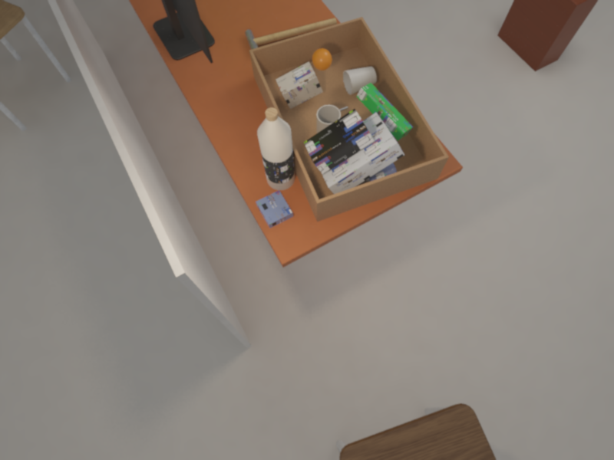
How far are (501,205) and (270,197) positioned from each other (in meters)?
1.35

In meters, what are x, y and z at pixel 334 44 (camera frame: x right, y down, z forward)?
(0.095, -0.646, 1.483)

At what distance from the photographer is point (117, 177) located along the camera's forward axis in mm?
2201

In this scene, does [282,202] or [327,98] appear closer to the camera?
[282,202]

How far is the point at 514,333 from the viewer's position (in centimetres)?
184.6

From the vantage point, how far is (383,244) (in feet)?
6.63

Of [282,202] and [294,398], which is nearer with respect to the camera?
[282,202]

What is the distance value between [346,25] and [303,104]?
0.30 metres

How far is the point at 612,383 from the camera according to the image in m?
1.76

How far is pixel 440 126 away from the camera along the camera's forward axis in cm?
229.1

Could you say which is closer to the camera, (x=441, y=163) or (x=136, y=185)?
(x=136, y=185)

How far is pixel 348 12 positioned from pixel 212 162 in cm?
131.7

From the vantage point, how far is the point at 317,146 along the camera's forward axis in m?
1.20

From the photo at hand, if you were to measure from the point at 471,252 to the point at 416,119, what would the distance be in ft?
3.07

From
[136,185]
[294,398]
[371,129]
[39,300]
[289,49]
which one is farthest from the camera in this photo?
[39,300]

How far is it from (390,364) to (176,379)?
35.60 inches

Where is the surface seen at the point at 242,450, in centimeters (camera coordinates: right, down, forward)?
(-25.6, 87.0, 168.4)

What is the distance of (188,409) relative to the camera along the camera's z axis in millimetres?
1749

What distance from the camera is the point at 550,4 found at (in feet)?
7.06

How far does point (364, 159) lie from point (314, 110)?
346mm

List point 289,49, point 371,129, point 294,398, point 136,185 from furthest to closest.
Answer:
1. point 294,398
2. point 289,49
3. point 371,129
4. point 136,185

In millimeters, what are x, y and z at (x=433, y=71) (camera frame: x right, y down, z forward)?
(723, -907, 2444)

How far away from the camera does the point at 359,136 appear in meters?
1.16
